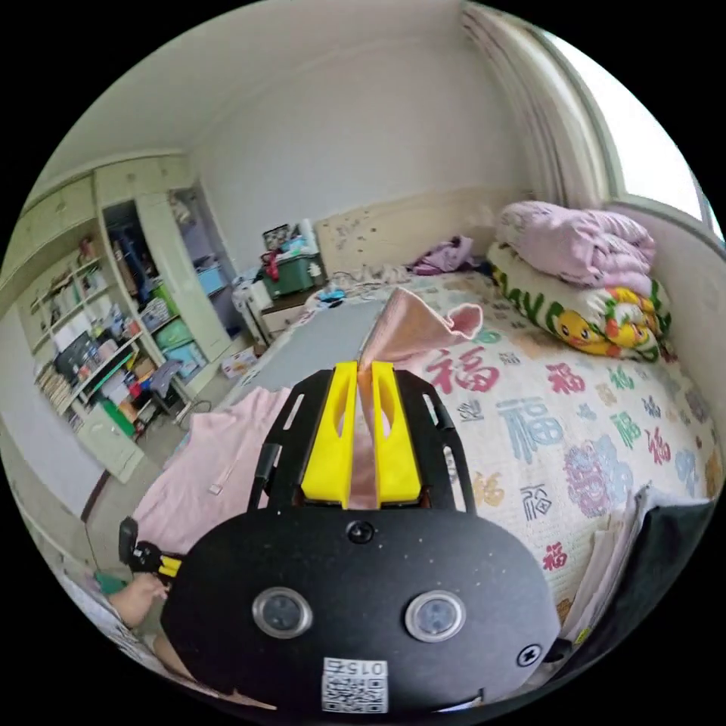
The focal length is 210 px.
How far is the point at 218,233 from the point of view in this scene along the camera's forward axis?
2820 mm

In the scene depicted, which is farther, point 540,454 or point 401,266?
point 401,266

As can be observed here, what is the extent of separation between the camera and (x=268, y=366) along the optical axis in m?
1.457

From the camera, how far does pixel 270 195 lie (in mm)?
2442

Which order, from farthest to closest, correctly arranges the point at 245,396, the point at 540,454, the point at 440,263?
the point at 440,263 > the point at 245,396 > the point at 540,454

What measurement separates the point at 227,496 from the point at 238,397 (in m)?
0.710

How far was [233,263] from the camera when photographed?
317.0 centimetres

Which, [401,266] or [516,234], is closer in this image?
[516,234]

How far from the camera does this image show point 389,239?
2498mm

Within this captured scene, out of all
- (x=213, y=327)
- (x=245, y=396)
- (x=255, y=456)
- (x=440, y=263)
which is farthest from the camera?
(x=213, y=327)

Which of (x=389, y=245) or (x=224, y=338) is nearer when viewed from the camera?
(x=389, y=245)

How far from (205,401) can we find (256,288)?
192.6 centimetres

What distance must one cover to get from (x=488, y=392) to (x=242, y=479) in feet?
3.450

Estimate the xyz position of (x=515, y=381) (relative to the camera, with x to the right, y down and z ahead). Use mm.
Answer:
(650, 52, 751)

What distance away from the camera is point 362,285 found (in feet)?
7.579

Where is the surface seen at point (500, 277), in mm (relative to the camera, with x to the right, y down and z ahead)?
(1159, -756, 1444)

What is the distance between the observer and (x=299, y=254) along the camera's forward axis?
2552 millimetres

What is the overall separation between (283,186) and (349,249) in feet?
4.886

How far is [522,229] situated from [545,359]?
3.148 ft

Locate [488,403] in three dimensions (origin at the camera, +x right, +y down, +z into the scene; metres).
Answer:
(0.483, 0.130, 0.714)

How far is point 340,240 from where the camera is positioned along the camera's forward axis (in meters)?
2.657

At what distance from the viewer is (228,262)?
3165 mm

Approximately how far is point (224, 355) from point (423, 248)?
3803 millimetres
